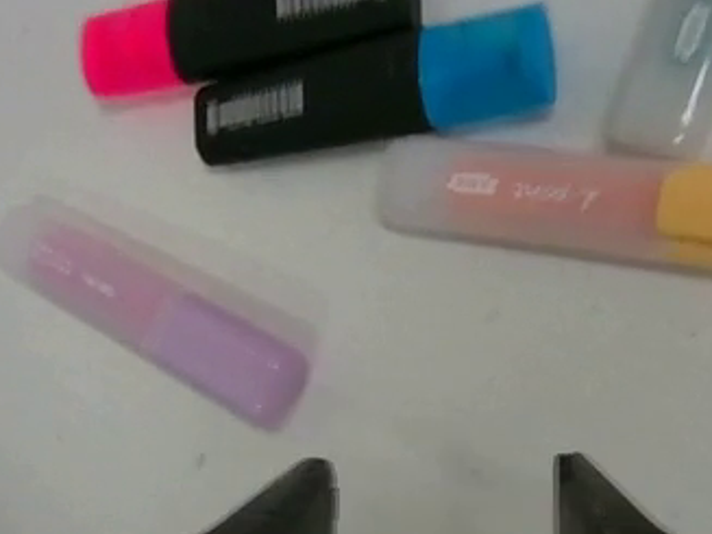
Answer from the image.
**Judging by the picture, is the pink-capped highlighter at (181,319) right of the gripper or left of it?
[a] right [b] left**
[b]

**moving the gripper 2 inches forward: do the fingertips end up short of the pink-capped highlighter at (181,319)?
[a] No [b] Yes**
[b]

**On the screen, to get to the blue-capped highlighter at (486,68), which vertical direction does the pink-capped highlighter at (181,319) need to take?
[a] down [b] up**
[b]

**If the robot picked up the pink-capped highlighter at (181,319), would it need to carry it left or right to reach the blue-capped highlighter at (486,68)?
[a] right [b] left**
[a]

